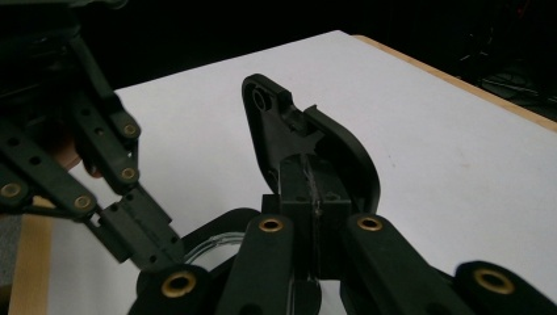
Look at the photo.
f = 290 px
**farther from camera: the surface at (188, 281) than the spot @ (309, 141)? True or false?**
False.

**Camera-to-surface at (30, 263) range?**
Approx. 230 mm.

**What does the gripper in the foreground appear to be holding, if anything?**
A flat black part with rounded ends

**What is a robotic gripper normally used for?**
Grasping and moving objects

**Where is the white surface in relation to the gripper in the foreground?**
The white surface is beneath and behind the gripper.

